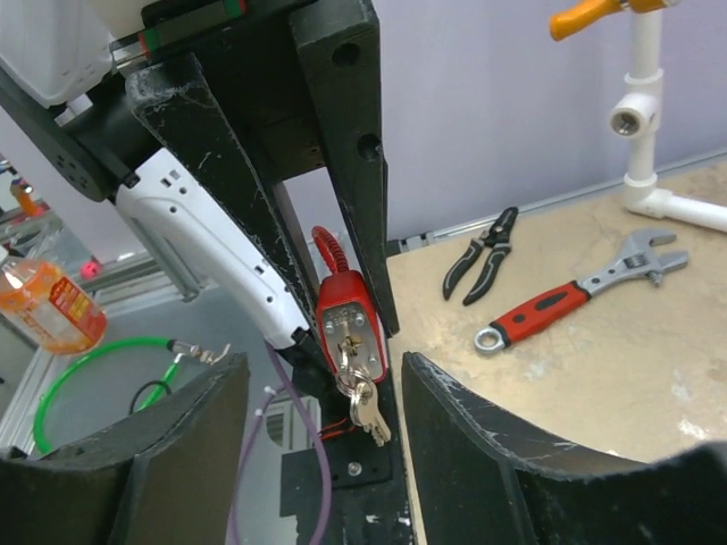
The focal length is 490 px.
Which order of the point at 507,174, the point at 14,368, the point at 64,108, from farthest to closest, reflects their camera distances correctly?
the point at 14,368, the point at 507,174, the point at 64,108

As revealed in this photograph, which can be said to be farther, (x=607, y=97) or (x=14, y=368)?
(x=14, y=368)

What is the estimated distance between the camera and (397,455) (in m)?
0.489

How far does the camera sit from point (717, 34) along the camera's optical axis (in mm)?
608

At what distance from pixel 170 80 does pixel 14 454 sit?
0.690 meters

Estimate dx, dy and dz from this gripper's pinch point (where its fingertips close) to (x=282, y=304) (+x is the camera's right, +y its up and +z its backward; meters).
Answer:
(-0.060, 0.000, -0.282)

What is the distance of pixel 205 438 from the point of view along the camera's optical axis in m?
0.087

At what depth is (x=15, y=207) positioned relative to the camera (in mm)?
1340

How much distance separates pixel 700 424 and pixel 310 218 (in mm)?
532

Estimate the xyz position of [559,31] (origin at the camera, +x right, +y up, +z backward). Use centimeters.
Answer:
(15.1, 18.7, -39.3)

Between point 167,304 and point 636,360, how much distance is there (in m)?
0.643

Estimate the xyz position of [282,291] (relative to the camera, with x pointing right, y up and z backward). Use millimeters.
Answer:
(-72, -17, -432)

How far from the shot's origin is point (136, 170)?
384mm

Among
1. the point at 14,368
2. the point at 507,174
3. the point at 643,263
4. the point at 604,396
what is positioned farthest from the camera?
the point at 14,368

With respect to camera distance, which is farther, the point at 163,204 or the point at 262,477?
the point at 262,477

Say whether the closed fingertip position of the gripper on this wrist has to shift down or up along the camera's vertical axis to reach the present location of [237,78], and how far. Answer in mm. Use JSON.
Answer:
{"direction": "up", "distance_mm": 83}

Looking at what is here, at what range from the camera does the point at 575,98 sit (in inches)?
25.54

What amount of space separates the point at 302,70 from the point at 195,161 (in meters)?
0.041

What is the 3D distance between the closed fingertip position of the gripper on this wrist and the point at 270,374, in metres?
0.478

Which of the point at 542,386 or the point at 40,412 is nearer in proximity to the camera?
the point at 542,386

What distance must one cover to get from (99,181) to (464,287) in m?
0.423

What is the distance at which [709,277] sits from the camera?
53.0cm

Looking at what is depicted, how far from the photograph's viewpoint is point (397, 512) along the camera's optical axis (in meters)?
0.450

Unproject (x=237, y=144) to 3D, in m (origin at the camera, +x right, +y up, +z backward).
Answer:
(-0.037, 0.037, -0.142)

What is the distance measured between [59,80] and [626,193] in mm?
594

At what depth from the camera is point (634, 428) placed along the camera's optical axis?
446 millimetres

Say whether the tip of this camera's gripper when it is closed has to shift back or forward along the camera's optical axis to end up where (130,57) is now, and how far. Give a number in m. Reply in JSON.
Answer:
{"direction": "back", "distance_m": 0.021}
